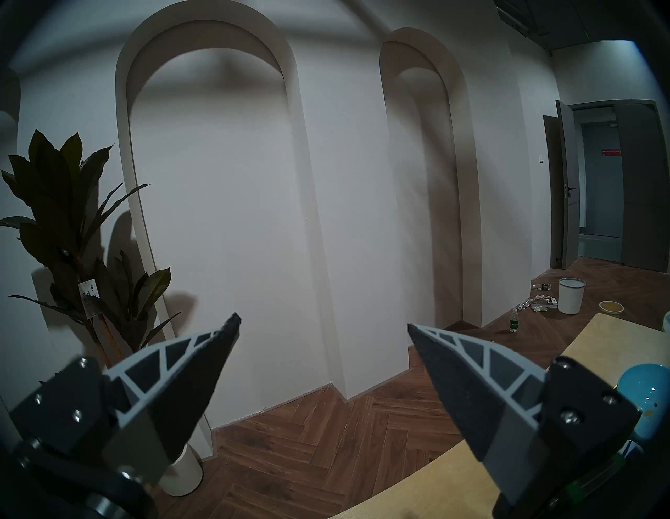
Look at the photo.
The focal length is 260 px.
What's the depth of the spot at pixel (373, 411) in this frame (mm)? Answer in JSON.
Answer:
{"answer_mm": 1387}
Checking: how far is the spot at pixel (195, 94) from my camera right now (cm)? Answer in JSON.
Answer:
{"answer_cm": 112}
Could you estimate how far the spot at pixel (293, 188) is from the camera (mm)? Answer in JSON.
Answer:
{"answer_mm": 1391}
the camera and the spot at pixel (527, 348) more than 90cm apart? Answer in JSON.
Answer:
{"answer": true}
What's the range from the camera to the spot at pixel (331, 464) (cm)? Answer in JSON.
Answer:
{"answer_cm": 109}
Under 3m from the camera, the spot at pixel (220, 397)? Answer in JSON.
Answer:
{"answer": true}
